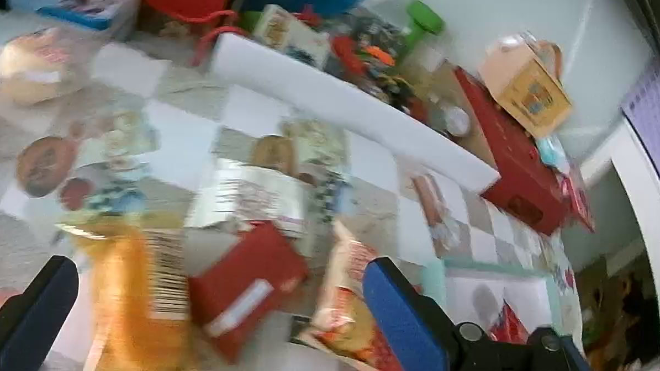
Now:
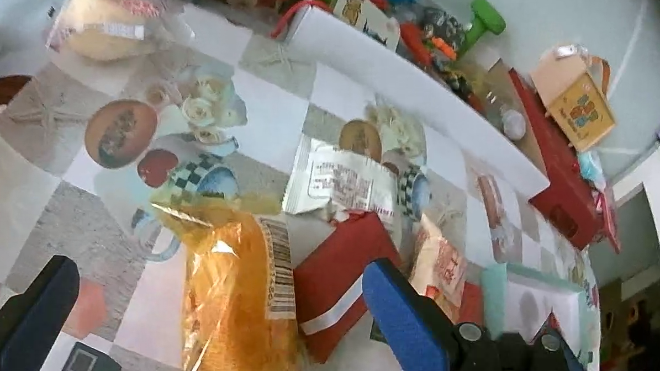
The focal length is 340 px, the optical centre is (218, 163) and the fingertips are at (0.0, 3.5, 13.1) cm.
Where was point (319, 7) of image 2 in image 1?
[235, 32]
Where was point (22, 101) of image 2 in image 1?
out of view
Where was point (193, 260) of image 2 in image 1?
[92, 270]
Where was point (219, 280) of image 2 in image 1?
[107, 284]
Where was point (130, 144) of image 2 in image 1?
[52, 175]
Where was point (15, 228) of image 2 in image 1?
out of view
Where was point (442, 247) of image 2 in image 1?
[355, 249]
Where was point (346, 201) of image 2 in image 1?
[250, 213]
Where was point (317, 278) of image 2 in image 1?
[211, 284]
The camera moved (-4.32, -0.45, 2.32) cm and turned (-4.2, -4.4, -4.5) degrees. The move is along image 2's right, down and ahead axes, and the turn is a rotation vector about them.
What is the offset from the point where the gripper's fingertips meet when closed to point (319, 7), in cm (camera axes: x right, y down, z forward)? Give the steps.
In image 1: (235, 32)
Lens distortion: too large to triangulate
Estimated depth ≈ 28.1 cm
Right of the camera ≈ 9.4 cm
Down from the camera ≈ -14.4 cm
Offset = (right, down, depth) - fingertips = (9.4, -14.4, 28.1) - (0.0, 3.5, 13.1) = (9.4, -17.9, 15.0) cm
Between the fingers? no
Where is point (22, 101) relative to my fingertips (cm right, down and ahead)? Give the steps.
In image 1: out of view, so can't triangulate
Estimated depth ≈ 18.1 cm
Right of the camera ≈ -11.9 cm
Down from the camera ≈ -3.8 cm
Offset = (right, down, depth) - fingertips = (-11.9, -3.8, 18.1) - (0.0, 3.5, 13.1) = (-11.9, -7.3, 5.0) cm
Between the fingers? no
